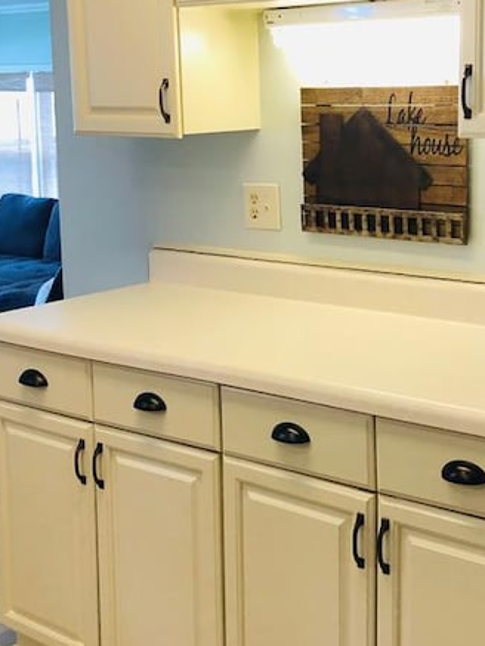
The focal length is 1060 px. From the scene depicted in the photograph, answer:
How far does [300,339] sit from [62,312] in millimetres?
686

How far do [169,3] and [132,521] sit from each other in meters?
1.19

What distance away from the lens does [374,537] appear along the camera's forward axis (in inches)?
77.8

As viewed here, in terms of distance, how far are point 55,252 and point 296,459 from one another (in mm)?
5816

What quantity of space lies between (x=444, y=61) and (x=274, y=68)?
1.71 feet

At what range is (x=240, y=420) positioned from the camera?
2.16m

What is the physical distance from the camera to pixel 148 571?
2.40 metres

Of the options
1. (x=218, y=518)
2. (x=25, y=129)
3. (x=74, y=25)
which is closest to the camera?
(x=218, y=518)

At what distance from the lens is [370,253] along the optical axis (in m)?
2.61

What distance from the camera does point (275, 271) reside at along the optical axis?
2772 millimetres

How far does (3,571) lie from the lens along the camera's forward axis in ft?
9.06

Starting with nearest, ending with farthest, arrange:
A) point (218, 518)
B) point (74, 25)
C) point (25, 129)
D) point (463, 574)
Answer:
point (463, 574) → point (218, 518) → point (74, 25) → point (25, 129)

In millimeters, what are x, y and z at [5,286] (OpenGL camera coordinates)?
(-1525, 246, -6983)

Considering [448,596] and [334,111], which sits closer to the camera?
[448,596]

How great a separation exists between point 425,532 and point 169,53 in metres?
1.29

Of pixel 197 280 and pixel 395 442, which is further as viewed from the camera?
pixel 197 280

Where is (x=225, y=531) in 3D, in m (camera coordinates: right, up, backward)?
(-0.03, -0.43, -2.23)

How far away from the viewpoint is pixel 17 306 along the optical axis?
249 inches

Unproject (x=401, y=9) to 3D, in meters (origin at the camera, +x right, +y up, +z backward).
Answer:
(0.36, 0.70, -2.31)

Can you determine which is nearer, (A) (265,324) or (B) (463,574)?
(B) (463,574)

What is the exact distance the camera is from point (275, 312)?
2.61m

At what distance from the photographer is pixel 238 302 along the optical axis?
9.05ft

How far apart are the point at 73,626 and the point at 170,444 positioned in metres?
0.60
